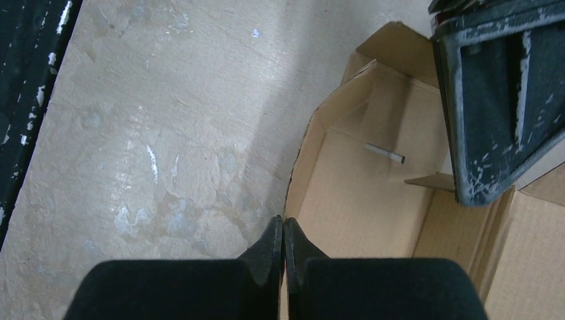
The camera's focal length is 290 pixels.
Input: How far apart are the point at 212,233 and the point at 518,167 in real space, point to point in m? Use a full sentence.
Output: Going straight from the point at 212,233 to the point at 518,167 covers 0.161 m.
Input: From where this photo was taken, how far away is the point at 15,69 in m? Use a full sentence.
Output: The point at 15,69 has a depth from the camera of 0.154 m.
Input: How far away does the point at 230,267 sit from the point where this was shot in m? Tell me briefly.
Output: The depth of the point at 230,267 is 0.034 m.
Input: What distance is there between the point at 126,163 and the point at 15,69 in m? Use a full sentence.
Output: The direct distance between the point at 126,163 and the point at 15,69 works out to 0.074 m.
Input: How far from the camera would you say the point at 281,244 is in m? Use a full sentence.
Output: In this image, the depth of the point at 281,244 is roughly 0.102 m.
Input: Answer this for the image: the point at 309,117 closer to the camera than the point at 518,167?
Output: no
